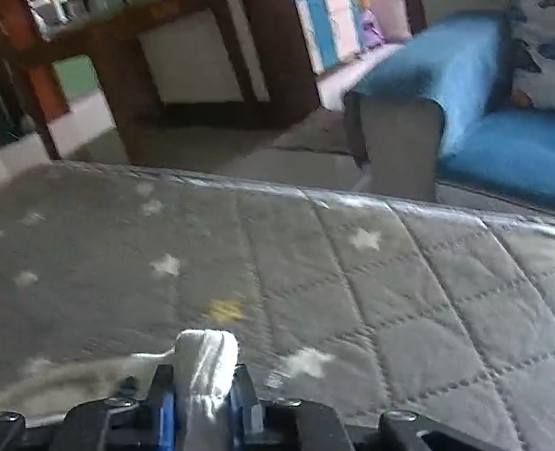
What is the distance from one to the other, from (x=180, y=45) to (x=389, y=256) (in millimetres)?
2509

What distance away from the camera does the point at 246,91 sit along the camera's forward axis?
8.275ft

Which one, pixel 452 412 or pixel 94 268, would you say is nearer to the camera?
pixel 452 412

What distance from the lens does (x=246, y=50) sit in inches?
94.73

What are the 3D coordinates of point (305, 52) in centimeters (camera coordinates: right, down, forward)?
(15.1, -84.1, 248.6)

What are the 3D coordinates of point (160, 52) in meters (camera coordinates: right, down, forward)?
(-0.616, -0.949, 2.710)

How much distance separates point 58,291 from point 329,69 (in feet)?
9.686

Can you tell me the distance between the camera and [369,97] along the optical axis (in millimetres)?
1115

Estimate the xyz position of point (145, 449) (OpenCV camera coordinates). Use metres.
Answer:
(-0.021, 0.037, 0.080)

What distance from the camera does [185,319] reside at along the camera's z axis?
0.327 m

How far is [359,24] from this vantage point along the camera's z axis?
3358 millimetres

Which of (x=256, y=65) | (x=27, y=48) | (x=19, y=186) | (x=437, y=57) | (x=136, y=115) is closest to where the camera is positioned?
(x=19, y=186)

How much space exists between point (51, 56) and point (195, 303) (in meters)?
2.069

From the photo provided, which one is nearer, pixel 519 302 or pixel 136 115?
pixel 519 302

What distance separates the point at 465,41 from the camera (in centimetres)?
121.0

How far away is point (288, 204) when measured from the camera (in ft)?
1.395

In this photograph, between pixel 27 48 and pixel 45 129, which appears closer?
pixel 27 48

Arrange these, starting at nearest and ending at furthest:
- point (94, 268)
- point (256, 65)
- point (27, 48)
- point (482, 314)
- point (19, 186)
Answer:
point (482, 314), point (94, 268), point (19, 186), point (27, 48), point (256, 65)

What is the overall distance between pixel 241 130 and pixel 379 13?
1759 mm

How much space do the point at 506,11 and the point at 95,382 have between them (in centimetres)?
157.5

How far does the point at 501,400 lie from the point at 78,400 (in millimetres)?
230

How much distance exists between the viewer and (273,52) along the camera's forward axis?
2.379 m

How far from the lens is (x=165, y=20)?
2.063 metres
